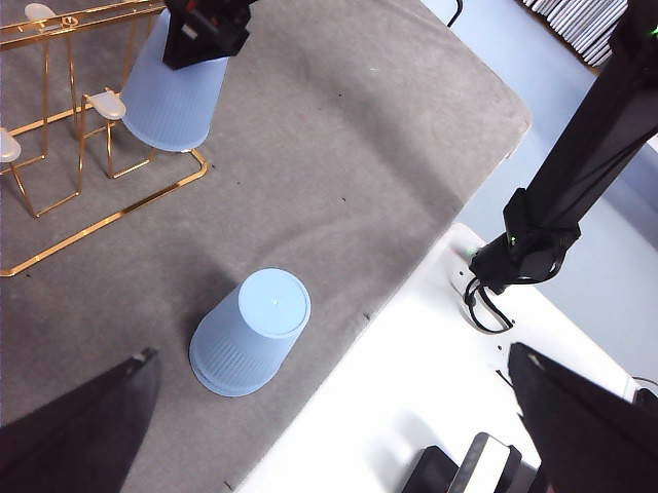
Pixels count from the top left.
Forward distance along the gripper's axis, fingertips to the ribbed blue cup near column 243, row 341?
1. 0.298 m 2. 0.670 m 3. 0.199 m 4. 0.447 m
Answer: 3
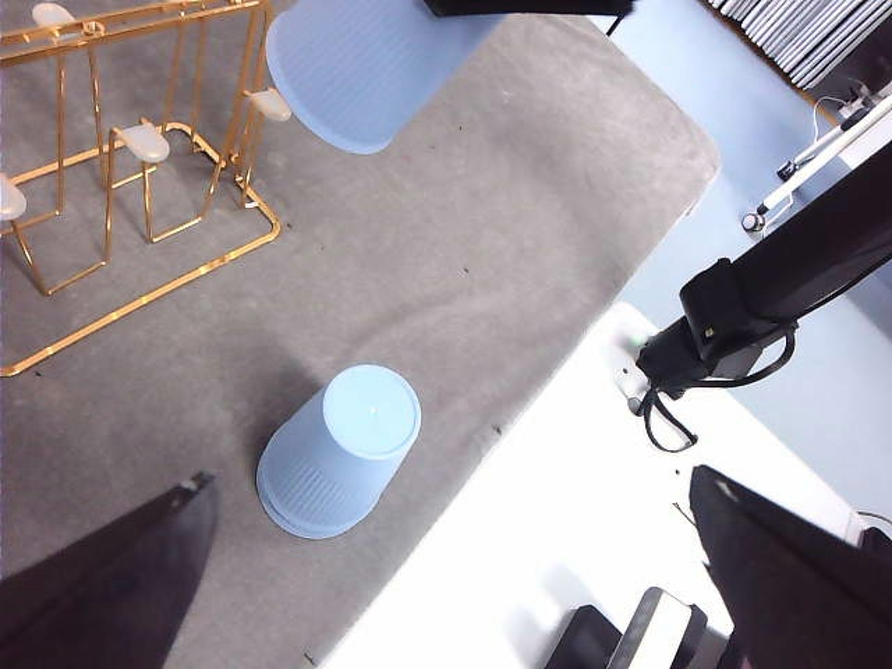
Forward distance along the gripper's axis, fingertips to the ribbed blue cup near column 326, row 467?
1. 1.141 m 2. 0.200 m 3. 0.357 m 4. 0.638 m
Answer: 2
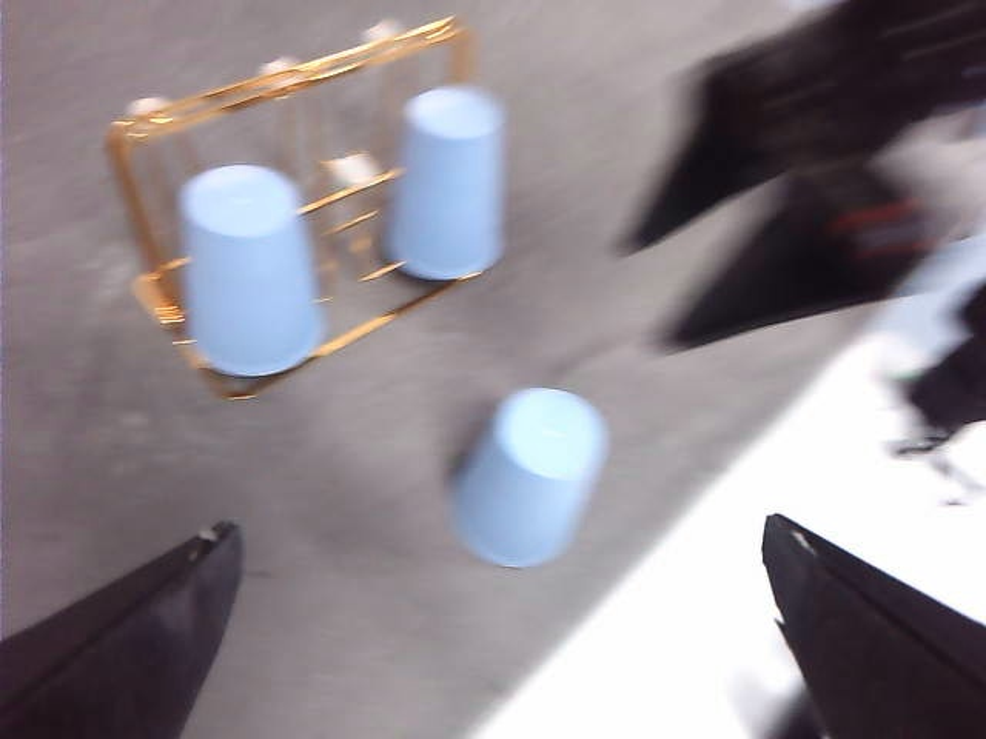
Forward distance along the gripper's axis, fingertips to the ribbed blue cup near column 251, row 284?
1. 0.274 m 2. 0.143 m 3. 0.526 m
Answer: 1
